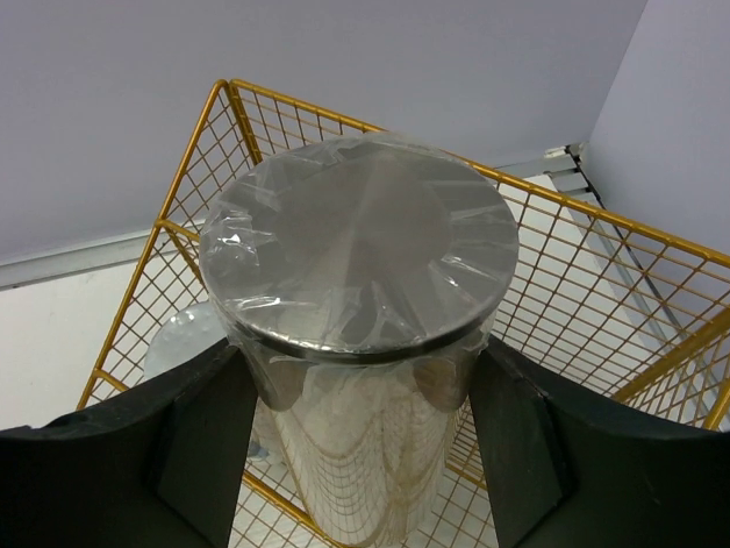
1. Between pixel column 214, row 268 and pixel column 23, row 422, what's closest to the camera? Format: JSON
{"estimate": "pixel column 214, row 268"}
2. What's the as-the-crow-flies distance from the pale condiment bottle @ column 360, row 251 to pixel column 642, row 204? Answer in cm. Format: JSON
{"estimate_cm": 44.5}
3. How far from the camera would you say pixel column 639, row 170 is? Answer in cm. Format: JSON
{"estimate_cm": 43.5}
4. what is distance of the pale condiment bottle @ column 360, row 251 to the camera
Answer in cm. Format: JSON
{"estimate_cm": 9.2}
5. Say which is nearer to the lens: pixel column 344, row 468 or pixel column 306, row 93. Format: JSON
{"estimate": "pixel column 344, row 468"}
